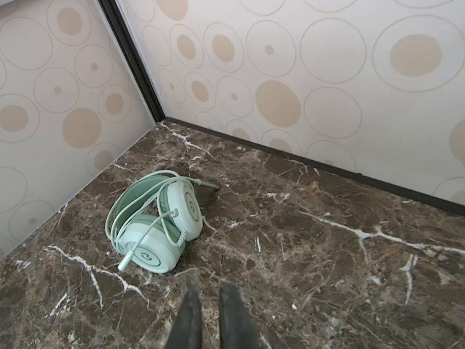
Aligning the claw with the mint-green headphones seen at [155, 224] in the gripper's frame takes 3.3 in to the left and 8.5 in down.
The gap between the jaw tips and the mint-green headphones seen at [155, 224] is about 14.0 in.
